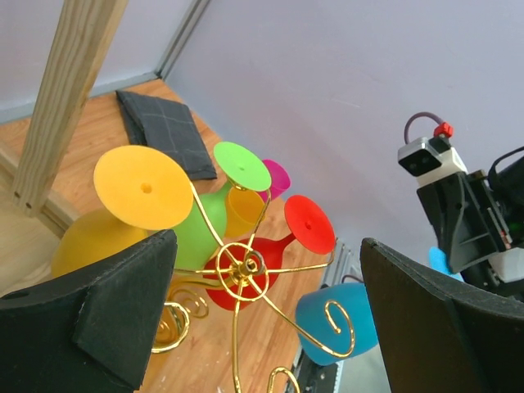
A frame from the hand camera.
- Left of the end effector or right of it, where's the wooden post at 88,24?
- left
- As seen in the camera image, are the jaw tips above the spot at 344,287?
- yes
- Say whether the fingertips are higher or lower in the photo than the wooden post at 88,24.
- lower
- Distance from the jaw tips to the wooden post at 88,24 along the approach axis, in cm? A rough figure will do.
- 23 cm
